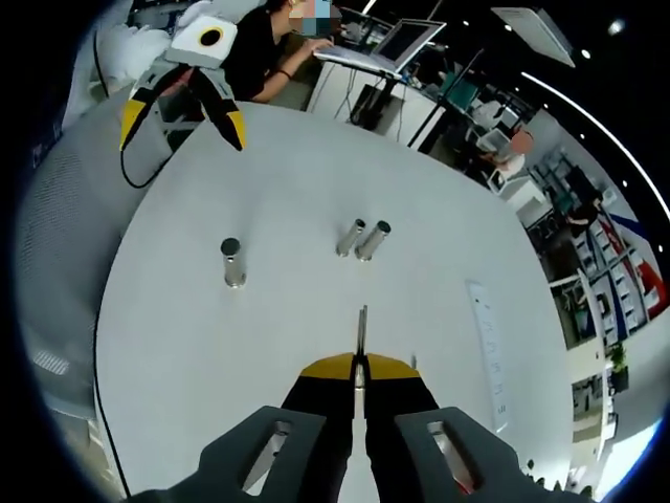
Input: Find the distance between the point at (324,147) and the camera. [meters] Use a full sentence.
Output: The z-distance from the camera to the point at (324,147) is 0.419 m.
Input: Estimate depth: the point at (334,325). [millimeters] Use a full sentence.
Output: The point at (334,325) has a depth from the camera of 242 mm.
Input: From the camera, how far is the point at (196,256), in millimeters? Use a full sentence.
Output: The point at (196,256) is at a depth of 214 mm.
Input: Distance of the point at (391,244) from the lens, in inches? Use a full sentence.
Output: From the viewpoint of this photo, the point at (391,244) is 13.5 in away.
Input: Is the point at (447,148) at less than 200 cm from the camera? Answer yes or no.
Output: No.
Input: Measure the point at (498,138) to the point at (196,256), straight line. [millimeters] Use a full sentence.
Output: The real-world distance between the point at (498,138) and the point at (196,256) is approximately 3516 mm.
